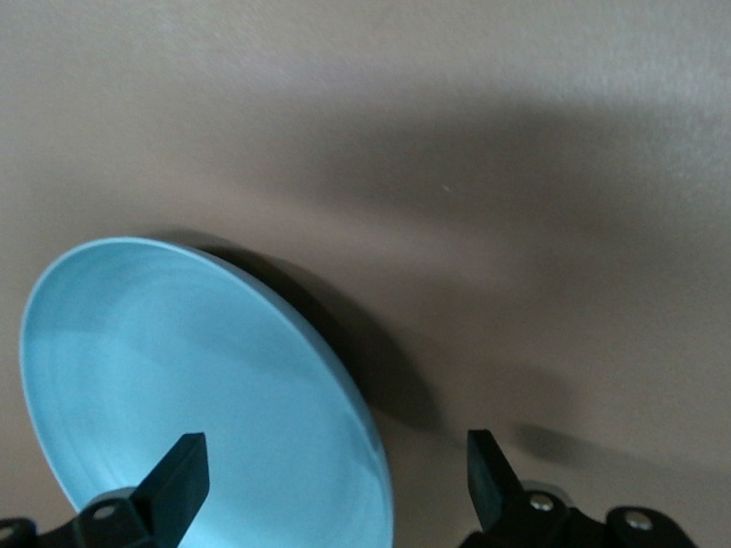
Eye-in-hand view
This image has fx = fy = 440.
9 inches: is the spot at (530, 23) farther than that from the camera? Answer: No
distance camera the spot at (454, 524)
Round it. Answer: Approximately 7 inches
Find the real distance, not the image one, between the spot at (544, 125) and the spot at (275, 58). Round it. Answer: Approximately 4 inches
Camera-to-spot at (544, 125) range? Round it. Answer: Approximately 5 inches
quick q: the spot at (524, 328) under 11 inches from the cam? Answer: Yes
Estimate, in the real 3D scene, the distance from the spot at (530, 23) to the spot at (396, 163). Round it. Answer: Approximately 2 inches
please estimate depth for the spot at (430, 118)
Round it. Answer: Approximately 6 inches
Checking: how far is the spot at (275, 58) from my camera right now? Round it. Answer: Approximately 6 inches
